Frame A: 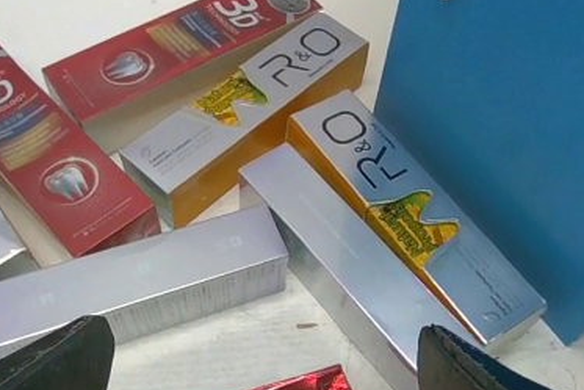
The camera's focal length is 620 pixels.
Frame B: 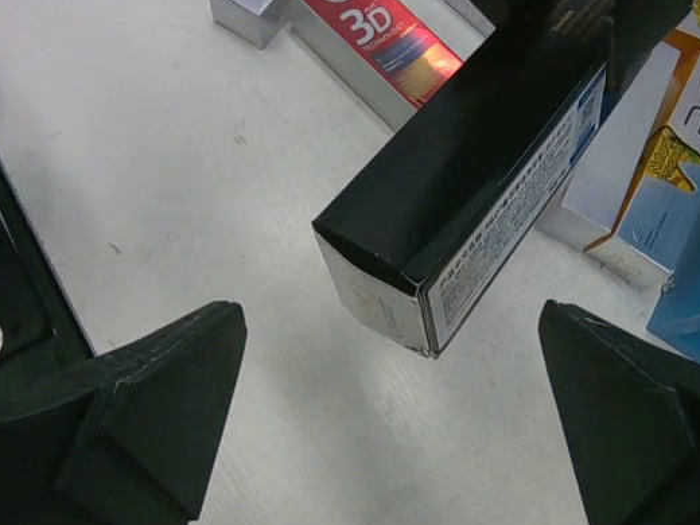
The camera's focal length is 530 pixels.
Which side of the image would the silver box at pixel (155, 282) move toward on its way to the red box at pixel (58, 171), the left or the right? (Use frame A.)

left

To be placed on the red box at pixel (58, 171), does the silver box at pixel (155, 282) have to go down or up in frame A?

up

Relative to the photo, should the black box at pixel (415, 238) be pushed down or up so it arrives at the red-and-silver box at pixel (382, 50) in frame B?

up

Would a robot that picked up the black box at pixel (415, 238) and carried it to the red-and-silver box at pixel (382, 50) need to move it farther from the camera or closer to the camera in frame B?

farther

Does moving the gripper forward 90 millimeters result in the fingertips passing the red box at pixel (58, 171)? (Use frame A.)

no

